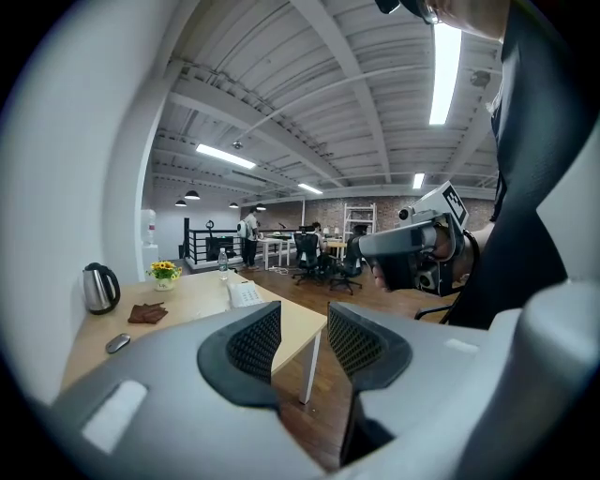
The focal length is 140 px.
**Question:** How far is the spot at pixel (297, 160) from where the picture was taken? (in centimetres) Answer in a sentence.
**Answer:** Measured from the camera, the spot at pixel (297, 160) is 357.8 centimetres away.

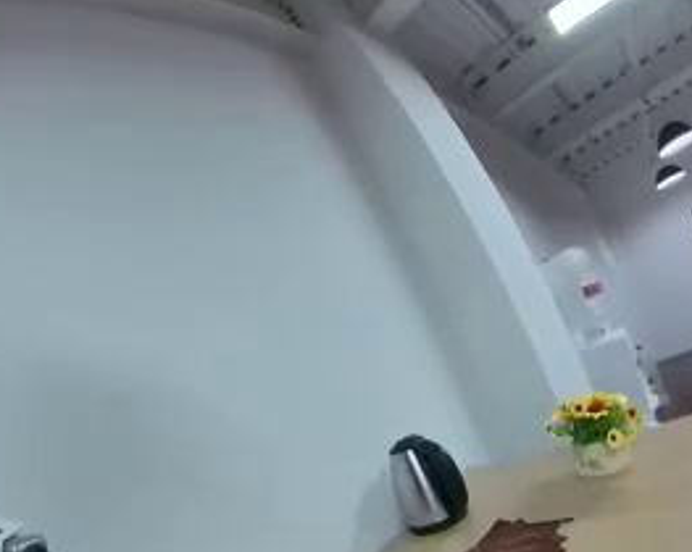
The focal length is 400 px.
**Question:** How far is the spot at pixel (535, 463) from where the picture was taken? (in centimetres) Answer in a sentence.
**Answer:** Measured from the camera, the spot at pixel (535, 463) is 92.4 centimetres away.

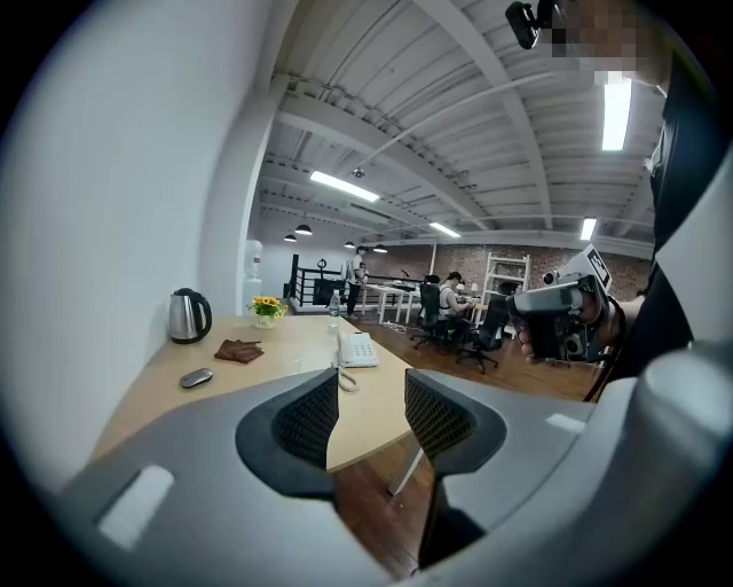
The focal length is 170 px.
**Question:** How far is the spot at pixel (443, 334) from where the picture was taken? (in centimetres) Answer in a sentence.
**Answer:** Measured from the camera, the spot at pixel (443, 334) is 277.8 centimetres away.

